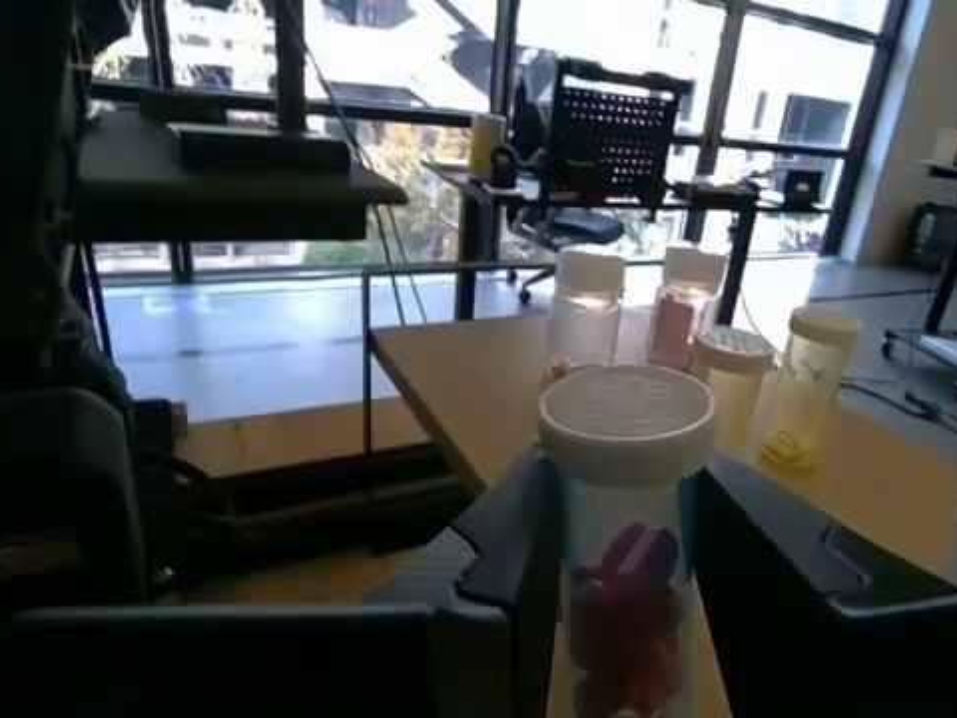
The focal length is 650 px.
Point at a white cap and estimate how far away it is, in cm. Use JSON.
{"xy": [627, 415], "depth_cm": 9.3}
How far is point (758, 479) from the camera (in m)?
0.09
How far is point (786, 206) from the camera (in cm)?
268.0
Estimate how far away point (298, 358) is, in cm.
249.9
